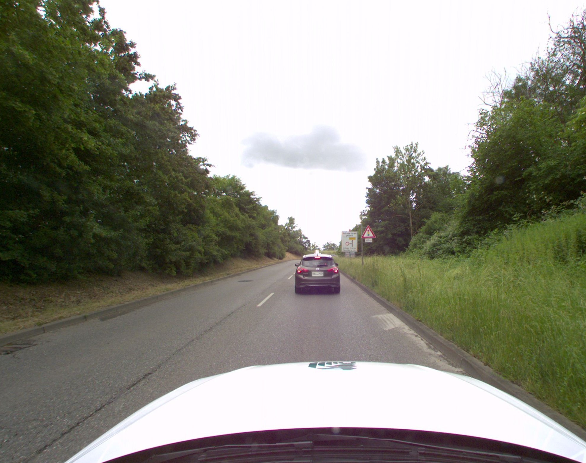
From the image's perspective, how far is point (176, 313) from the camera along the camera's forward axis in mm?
7837

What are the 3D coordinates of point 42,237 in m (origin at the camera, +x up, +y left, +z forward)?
(-0.21, 6.97, 9.14)

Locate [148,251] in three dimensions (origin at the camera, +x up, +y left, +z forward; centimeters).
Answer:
(-100, 667, 1457)

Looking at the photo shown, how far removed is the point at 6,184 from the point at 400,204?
36.6 m

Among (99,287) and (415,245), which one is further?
(415,245)

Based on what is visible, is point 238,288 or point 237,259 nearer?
point 238,288

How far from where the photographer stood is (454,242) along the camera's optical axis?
58.5ft

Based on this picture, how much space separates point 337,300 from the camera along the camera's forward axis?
922 centimetres

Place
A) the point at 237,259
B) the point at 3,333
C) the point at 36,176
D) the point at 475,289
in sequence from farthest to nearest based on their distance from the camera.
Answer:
the point at 237,259 > the point at 36,176 > the point at 3,333 > the point at 475,289

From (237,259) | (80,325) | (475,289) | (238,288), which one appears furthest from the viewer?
(237,259)

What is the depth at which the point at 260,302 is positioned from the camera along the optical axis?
30.1 ft

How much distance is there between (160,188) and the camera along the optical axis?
13.2 metres

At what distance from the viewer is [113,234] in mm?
9743

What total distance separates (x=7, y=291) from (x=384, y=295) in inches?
393

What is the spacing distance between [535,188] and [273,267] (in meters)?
22.4

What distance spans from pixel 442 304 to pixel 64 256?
10.5 metres

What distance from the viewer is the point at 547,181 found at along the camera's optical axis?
1273 centimetres

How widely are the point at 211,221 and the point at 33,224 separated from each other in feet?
38.5

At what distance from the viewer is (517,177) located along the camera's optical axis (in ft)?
49.2

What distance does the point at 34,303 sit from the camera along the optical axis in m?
8.17

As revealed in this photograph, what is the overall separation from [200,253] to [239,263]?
11.7m

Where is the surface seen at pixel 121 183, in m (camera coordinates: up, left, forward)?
(1.57, 5.75, 10.87)

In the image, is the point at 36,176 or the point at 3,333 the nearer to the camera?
the point at 3,333
